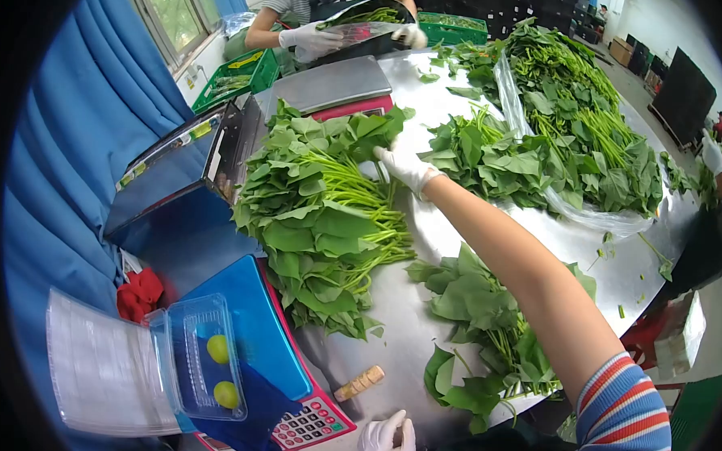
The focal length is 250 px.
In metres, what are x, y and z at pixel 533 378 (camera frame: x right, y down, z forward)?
(0.241, 0.219, 0.237)

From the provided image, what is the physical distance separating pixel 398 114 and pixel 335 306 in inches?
13.51

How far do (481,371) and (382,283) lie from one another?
0.743 ft

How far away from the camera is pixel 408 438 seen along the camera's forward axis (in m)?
0.251

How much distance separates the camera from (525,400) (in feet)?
0.838

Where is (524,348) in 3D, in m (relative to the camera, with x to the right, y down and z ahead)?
(0.230, 0.176, 0.265)

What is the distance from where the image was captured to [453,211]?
0.303 meters

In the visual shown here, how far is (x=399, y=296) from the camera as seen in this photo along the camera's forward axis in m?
0.392

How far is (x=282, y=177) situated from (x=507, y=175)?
0.397 meters

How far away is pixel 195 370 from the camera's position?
271 mm

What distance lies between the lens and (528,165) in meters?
0.369

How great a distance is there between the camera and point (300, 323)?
0.372 meters

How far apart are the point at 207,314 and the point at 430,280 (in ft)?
1.171

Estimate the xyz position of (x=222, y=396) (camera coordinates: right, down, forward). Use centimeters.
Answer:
(-18.2, 21.3, 22.1)

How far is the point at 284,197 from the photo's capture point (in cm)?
33.0

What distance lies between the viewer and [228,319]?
27.0 centimetres

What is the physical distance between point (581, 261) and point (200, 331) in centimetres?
69.2
